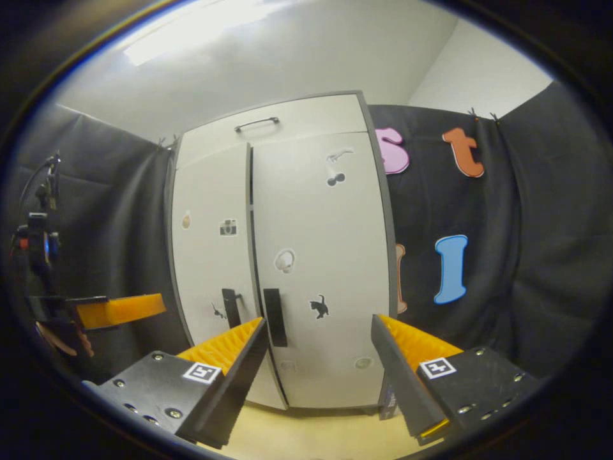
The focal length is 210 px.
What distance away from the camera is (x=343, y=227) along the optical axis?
1.223ft

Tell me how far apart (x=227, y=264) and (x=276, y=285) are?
0.109 metres

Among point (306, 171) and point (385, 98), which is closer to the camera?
point (306, 171)

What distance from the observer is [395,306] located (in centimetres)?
34.9

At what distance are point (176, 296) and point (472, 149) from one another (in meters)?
1.190

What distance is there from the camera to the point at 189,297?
40.8 cm

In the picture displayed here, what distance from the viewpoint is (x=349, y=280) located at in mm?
363

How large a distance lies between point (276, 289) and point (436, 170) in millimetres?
730

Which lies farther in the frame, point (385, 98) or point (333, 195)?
point (385, 98)

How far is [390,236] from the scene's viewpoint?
14.12 inches

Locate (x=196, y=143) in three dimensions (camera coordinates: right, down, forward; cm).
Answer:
(-30.6, -27.1, 46.4)

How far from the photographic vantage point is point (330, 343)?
35.7 centimetres

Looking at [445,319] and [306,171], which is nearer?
[306,171]

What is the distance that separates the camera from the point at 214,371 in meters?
0.065

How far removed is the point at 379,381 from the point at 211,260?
1.610ft

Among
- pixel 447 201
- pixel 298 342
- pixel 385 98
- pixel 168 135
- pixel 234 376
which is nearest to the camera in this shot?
pixel 234 376

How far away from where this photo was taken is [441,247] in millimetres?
644

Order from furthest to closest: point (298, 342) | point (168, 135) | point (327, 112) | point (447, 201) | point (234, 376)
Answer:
point (168, 135), point (447, 201), point (327, 112), point (298, 342), point (234, 376)

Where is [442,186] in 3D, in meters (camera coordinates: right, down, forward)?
(0.513, -0.192, 0.641)

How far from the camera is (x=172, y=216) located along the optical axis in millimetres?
433

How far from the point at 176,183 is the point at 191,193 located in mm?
82

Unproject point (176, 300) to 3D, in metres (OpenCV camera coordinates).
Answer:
(-0.321, 0.192, 0.405)

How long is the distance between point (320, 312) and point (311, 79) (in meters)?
2.223
